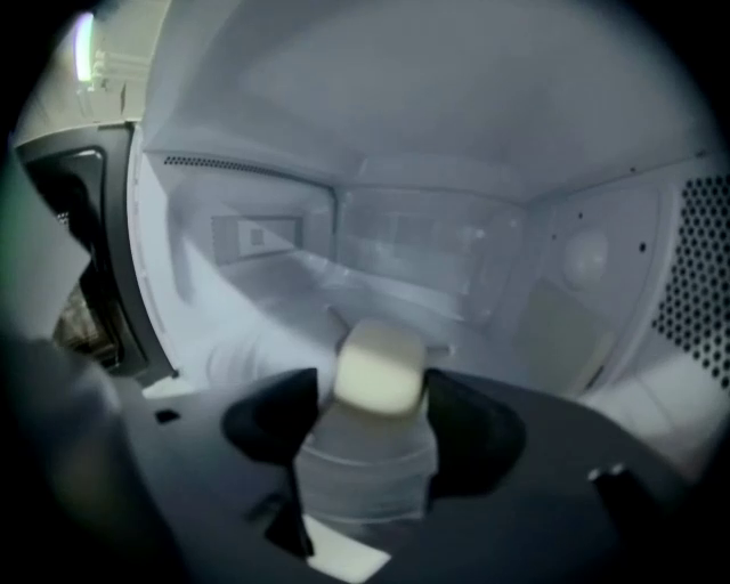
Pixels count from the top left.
[INFO] distance from camera to the microwave at [480, 216] (inches): 7
[INFO] the spot at [301, 256] camera range (inches): 10
[INFO] the spot at [384, 197] depth from viewpoint (inches): 9
[INFO] viewer distance to the spot at [493, 265] (inches): 8
[INFO] farther from viewpoint the spot at [301, 153] vs the spot at [461, 250]: spot at [461, 250]
[INFO] the spot at [358, 192] distance to camera (inches): 10
